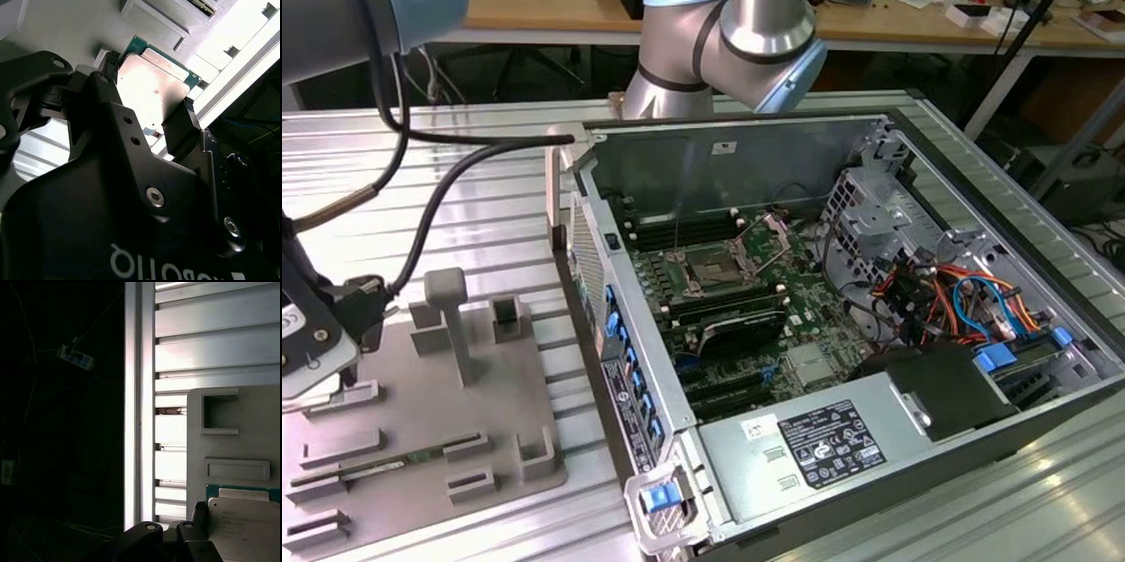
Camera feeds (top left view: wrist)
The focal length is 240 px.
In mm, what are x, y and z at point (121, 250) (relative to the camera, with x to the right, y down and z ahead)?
(-5, 29, 60)

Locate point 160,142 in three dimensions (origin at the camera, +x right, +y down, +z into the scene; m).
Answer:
(0.025, 0.004, 0.292)

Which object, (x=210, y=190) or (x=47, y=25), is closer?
(x=210, y=190)

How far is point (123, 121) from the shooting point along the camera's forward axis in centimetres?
8.9

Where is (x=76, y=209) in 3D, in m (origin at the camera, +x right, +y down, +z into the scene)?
(-0.017, 0.019, 0.062)

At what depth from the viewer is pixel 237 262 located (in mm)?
78

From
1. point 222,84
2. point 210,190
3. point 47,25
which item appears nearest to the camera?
point 210,190

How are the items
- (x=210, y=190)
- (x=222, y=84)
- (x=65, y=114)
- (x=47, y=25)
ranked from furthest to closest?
(x=222, y=84) > (x=47, y=25) > (x=65, y=114) > (x=210, y=190)

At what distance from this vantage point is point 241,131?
4.335 feet

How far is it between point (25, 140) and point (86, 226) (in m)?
0.247

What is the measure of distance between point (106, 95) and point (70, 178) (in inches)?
1.84

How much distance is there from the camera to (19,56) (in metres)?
0.207

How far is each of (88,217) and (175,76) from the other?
0.110 meters

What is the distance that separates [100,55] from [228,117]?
113.8 cm

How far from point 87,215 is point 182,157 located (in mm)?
85

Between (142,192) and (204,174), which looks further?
(204,174)

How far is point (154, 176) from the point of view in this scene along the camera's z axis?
0.076 m

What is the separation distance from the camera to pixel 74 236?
5.7 centimetres

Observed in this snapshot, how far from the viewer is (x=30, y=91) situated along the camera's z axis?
0.292 feet

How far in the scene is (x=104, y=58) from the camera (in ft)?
0.461

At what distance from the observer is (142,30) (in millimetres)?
194

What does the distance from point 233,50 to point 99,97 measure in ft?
0.562

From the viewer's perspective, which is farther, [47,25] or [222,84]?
[222,84]
